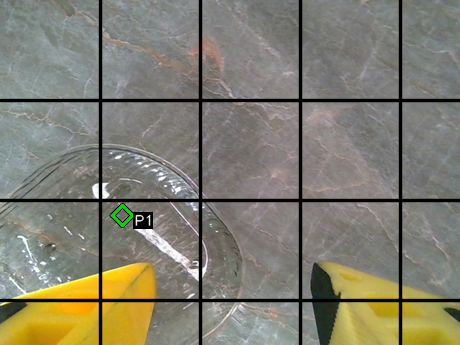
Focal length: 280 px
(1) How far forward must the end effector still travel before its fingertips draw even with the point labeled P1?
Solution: 3.0 inches
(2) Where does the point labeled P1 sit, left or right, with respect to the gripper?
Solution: left
